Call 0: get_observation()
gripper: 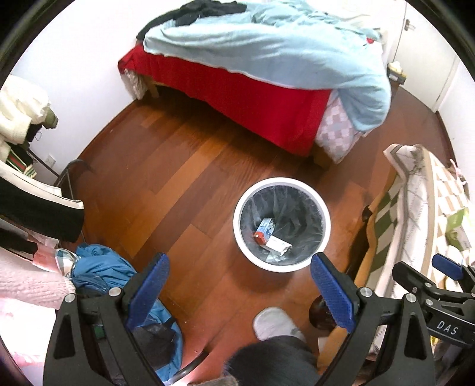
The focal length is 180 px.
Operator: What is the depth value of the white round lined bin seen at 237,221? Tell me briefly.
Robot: Looks like 438 mm.
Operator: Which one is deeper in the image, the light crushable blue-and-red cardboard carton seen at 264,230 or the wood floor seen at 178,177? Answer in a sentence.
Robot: The wood floor is further away.
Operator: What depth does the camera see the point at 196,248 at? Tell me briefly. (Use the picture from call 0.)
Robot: Around 682 mm.
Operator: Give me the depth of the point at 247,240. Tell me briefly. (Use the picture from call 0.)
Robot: Approximately 487 mm.
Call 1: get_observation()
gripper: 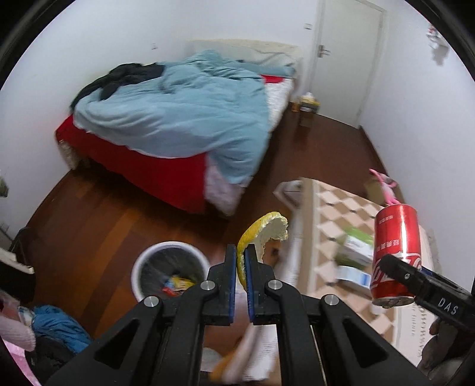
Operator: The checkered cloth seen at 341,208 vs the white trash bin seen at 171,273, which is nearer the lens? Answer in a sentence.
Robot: The checkered cloth is in front.
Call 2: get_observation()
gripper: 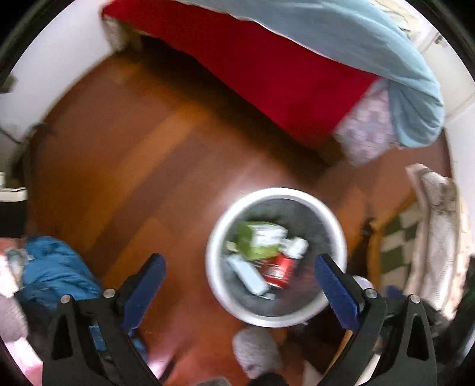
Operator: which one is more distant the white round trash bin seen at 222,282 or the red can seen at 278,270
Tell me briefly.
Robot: Farther: the red can
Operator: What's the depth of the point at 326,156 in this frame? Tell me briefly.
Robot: About 605 mm.
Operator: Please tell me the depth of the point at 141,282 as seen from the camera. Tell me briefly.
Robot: Around 87 mm.
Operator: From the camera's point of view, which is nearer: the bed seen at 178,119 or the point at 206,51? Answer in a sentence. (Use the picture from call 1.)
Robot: I'd say the bed seen at 178,119.
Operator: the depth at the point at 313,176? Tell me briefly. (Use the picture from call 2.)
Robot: Roughly 615 mm.
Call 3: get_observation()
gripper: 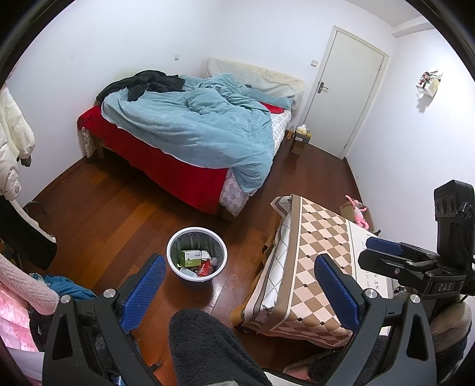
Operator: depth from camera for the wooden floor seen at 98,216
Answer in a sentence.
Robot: It's about 921 mm away.
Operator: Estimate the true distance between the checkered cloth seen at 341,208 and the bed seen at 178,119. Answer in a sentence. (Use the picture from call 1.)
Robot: It's about 574 mm.
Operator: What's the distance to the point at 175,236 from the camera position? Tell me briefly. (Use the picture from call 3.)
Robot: Around 708 mm.
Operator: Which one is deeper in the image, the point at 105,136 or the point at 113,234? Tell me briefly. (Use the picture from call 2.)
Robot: The point at 105,136.
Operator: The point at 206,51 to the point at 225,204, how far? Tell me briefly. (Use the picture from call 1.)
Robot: Looks like 1386 mm.
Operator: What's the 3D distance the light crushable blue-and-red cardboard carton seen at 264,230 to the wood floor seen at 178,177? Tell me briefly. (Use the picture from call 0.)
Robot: Estimated: 482 mm.
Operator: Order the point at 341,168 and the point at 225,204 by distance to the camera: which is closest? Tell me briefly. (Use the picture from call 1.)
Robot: The point at 225,204, it seems.
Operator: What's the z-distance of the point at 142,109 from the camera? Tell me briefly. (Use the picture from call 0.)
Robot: 1126 mm, roughly.
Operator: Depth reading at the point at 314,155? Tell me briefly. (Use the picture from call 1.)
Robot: Roughly 1416 mm.
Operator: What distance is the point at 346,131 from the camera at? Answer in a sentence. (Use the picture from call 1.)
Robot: It's 1914 mm away.
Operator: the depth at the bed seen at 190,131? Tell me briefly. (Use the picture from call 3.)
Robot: About 800 mm from the camera.
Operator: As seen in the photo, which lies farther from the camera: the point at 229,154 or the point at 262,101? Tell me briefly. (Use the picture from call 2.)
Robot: Looks like the point at 229,154.
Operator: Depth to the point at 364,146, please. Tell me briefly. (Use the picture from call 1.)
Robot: Looks like 1702 mm.
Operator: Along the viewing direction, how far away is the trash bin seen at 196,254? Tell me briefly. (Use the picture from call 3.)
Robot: 785 mm, roughly.
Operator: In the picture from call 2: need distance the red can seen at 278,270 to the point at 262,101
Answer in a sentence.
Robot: They're about 485 mm apart.
